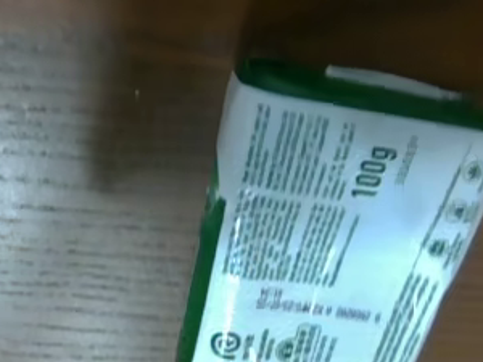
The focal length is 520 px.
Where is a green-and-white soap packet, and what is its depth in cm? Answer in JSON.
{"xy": [335, 271], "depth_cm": 10.8}
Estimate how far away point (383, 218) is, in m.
0.10
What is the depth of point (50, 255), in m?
0.14
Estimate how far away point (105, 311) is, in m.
0.14
